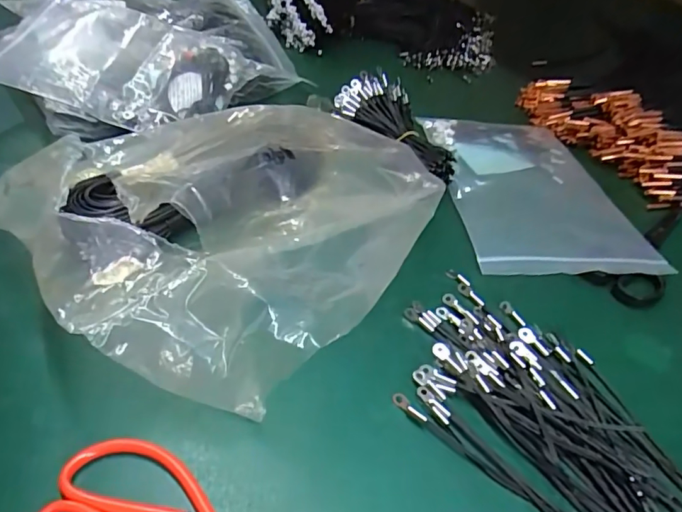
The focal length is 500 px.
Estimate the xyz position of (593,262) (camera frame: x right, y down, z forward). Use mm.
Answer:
(198, 5, 407)

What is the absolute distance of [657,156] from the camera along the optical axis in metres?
0.51

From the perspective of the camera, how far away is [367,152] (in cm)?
40.5

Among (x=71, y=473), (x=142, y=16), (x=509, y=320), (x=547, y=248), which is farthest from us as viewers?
(x=142, y=16)

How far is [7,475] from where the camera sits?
0.808 feet

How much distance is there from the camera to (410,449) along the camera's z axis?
28.9 cm

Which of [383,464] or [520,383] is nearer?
[383,464]

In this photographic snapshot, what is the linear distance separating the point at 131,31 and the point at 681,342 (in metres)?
0.57

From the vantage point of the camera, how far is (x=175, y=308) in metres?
0.26

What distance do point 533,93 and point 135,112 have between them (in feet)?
1.44

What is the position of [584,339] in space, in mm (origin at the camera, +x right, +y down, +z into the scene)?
(172, 59, 365)

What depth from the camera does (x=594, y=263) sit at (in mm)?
407

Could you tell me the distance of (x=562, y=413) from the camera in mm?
307

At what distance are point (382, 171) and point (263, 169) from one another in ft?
0.44

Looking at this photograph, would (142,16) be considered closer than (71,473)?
No

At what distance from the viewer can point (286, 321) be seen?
25.5 centimetres

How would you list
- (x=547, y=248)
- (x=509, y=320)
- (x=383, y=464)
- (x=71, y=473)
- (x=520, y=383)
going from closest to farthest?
(x=71, y=473), (x=383, y=464), (x=520, y=383), (x=509, y=320), (x=547, y=248)

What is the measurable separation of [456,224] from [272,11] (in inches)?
17.31

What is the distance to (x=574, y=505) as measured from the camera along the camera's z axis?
0.28 meters

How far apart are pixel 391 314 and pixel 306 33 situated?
0.45 m

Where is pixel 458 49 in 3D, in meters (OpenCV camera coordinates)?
(0.160, -0.282, 0.694)

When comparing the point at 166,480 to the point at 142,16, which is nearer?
the point at 166,480

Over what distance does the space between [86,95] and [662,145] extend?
54.7 centimetres
